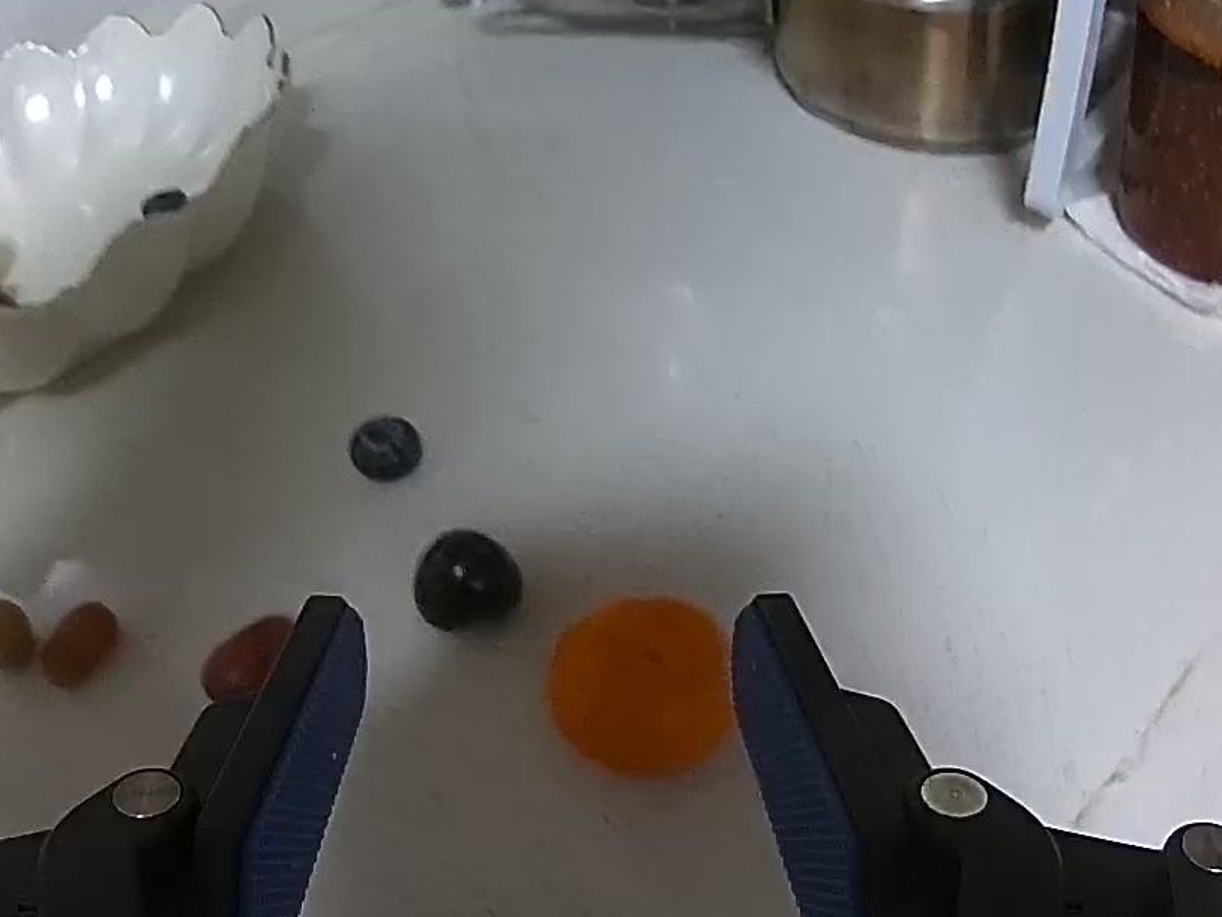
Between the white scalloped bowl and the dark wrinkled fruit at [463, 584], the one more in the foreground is the dark wrinkled fruit.
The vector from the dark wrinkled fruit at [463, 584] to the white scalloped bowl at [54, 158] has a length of thirty-nine centimetres.
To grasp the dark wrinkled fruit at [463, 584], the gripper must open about three centimetres.
